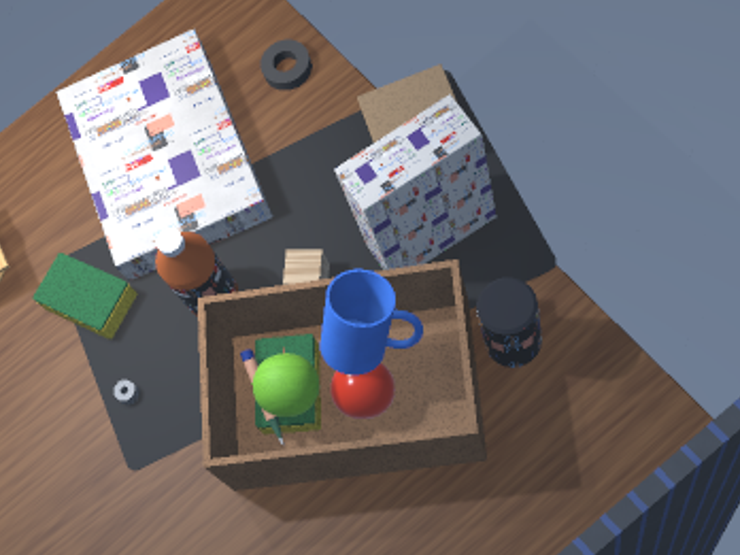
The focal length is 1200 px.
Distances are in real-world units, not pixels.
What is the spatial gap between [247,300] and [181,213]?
0.192 metres

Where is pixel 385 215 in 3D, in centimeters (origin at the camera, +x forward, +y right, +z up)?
(131.0, 1.7, 6.7)

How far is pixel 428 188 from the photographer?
1.314m

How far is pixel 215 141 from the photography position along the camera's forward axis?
1525mm

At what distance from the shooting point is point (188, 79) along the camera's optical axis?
1.568 m

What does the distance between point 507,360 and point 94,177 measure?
582 millimetres

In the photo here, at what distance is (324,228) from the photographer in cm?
150.6

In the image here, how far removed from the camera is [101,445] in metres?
1.447

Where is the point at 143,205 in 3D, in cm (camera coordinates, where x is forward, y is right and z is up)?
(150.8, -28.6, 9.1)

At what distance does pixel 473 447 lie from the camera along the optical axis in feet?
4.264

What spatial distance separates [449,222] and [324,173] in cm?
20.9

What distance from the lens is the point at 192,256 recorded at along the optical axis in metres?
1.367

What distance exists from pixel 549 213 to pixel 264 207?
3.635 feet

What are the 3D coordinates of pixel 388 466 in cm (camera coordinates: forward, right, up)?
(134.7, 2.0, -21.5)

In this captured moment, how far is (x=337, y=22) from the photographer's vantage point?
275.7 cm

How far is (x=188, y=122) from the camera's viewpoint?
154.3 cm
